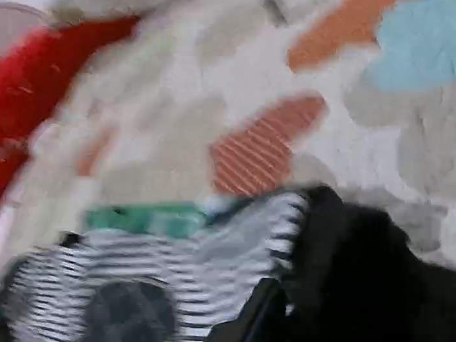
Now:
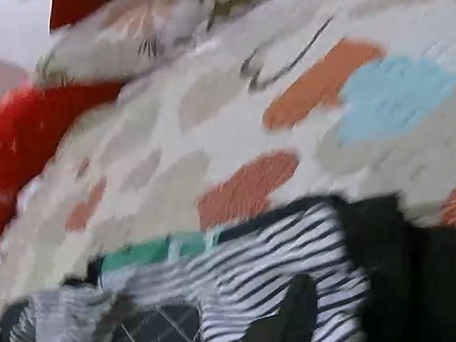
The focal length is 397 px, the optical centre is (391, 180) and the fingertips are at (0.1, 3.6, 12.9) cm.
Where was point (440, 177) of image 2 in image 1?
out of view
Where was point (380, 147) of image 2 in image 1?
[421, 98]
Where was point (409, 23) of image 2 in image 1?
out of view
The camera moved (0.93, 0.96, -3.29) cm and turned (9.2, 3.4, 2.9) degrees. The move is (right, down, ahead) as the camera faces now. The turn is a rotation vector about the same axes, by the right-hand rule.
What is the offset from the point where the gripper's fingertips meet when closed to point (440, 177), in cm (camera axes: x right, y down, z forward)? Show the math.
Match in image 1: out of view, so can't triangulate
Depth ≈ 20.9 cm
Right of the camera = (x − centre x) × depth / focal length = (440 − 391) × 20.9 / 397 = 2.6 cm
Down from the camera = (y − centre y) × depth / focal length = (177 − 180) × 20.9 / 397 = -0.2 cm
From the fingertips = (right, down, depth) − fingertips = (2.6, -0.2, 20.9) − (0.1, 3.6, 12.9) = (2.5, -3.8, 8.0) cm
Between the fingers? no
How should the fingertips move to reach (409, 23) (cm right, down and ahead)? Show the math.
Match in image 1: out of view, so can't triangulate
Depth ≈ 32.5 cm
Right of the camera ≈ 1.6 cm
Down from the camera ≈ -13.6 cm
From the fingertips = (right, down, depth) − fingertips = (1.6, -13.6, 32.5) − (0.1, 3.6, 12.9) = (1.5, -17.2, 19.6) cm
Between the fingers? no
